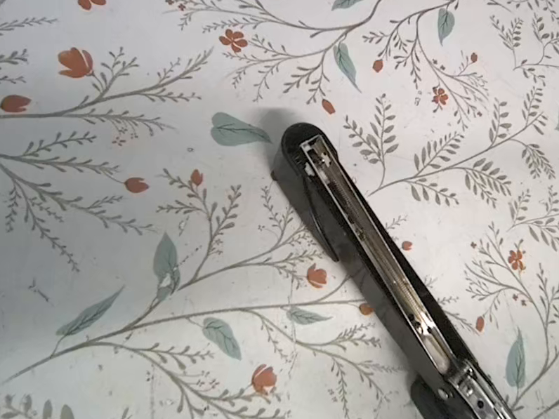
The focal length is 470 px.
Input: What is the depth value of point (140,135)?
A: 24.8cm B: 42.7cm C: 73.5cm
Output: A
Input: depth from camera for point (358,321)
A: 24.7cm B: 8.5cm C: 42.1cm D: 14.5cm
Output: A
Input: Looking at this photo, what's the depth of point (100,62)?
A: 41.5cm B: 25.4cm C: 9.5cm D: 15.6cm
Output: B
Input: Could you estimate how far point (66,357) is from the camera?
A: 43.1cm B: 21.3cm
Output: B
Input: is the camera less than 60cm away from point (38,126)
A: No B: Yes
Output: B
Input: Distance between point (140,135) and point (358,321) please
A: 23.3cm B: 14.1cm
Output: B
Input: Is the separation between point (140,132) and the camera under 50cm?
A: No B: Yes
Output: B
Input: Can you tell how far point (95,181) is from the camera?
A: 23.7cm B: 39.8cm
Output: A
